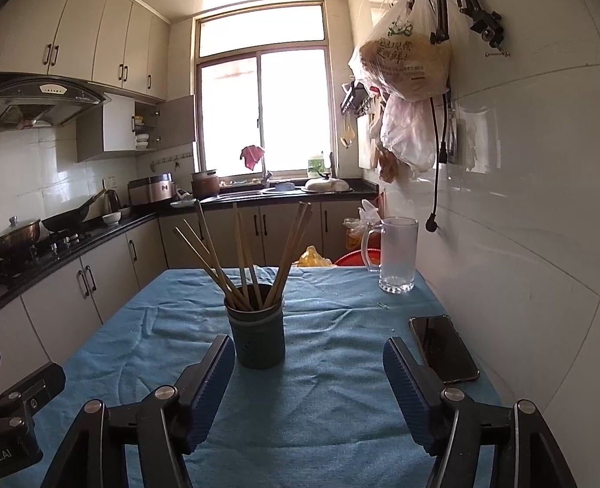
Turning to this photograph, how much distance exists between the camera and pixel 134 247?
4.533 feet

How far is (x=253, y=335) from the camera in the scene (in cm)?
33.2

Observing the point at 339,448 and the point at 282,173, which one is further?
the point at 282,173

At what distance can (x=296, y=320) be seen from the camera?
0.472 m

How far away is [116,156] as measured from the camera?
1.675 meters

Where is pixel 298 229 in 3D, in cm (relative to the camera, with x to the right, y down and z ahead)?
(-0.2, -2.0, 36.0)

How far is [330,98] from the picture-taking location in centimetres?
194.0

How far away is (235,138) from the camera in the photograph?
83.97 inches

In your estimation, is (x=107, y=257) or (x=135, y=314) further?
(x=107, y=257)

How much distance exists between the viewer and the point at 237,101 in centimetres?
203.4

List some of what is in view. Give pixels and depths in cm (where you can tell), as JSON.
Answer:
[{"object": "glass mug", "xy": [395, 255]}, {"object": "black phone", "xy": [442, 348], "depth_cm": 34.6}]

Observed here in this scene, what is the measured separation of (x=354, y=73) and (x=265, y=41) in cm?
181.4

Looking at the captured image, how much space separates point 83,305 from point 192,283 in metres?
0.813

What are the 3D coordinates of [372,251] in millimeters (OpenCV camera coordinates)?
(298, 29, 1073)

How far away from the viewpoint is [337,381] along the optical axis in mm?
322

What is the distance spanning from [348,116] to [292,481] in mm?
2026

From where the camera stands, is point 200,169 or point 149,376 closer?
point 149,376

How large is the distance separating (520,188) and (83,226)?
6.242 ft
